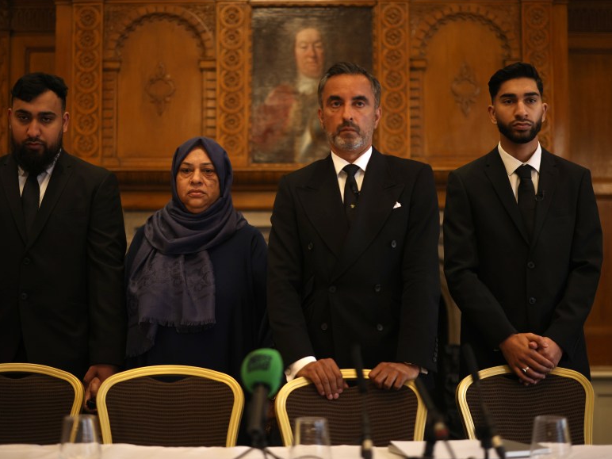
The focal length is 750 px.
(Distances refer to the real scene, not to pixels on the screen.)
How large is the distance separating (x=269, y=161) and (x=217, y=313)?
221 centimetres

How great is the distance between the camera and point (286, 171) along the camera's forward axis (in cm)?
484

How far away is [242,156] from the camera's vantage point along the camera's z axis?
193 inches

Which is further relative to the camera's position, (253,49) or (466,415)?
(253,49)

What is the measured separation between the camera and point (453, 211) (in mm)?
2989

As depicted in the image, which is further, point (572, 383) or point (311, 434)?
point (572, 383)

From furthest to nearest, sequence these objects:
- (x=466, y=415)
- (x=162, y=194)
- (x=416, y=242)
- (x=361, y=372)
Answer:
(x=162, y=194)
(x=416, y=242)
(x=466, y=415)
(x=361, y=372)

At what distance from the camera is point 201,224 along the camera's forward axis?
295cm

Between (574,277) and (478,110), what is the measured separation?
7.85ft

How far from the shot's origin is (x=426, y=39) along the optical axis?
503cm

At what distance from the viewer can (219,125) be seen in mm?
4906

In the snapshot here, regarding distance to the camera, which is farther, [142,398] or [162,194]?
[162,194]

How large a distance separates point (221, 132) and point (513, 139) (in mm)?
2402

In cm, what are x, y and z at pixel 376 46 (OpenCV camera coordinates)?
(46, -121, 496)

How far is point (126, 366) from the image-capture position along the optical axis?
298 centimetres

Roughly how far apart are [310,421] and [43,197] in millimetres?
1825

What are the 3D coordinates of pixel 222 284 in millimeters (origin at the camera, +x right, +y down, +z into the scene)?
(-327, 214, 2908)

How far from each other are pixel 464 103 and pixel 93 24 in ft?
8.25

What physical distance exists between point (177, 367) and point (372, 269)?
767mm

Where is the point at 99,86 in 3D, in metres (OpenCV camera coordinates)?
(-1.36, -0.94, 4.88)

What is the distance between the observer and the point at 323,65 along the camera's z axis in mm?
4962

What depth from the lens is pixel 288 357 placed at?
2.51 metres

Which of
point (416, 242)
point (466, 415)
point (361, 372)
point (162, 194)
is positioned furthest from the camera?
point (162, 194)
